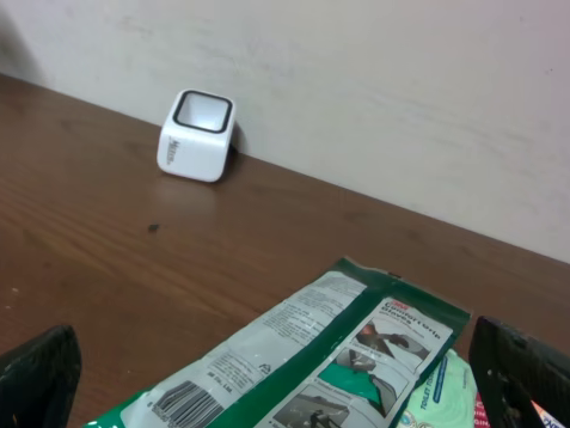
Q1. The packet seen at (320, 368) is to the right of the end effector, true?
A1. yes

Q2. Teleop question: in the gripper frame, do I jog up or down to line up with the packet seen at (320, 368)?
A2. down

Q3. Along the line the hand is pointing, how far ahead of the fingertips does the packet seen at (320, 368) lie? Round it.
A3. 13 cm

